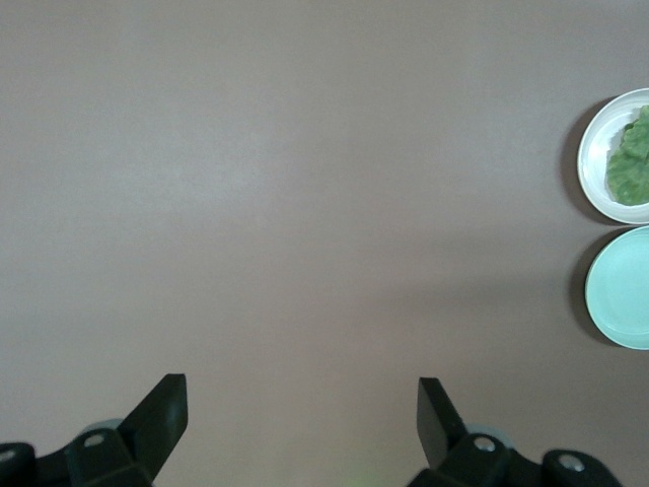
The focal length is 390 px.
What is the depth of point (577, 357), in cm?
64.6
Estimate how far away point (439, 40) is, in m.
0.586
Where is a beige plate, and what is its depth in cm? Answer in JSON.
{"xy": [593, 162], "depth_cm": 59.7}
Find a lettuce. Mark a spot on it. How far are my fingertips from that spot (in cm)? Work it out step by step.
Where the fingertips would meet: pixel (303, 396), depth ~ 16.4 cm
Lettuce: pixel (630, 162), depth ~ 58.8 cm
Forward = object depth - fingertip depth = 58.8 - 16.4 = 42.4 cm
Right of the fingertips ~ 46.7 cm
Down from the fingertips ~ -19.1 cm
Straight-line distance = sqrt(forward**2 + right**2 + down**2) = sqrt(42.4**2 + 46.7**2 + (-19.1)**2) = 65.9 cm
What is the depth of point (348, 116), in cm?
60.0
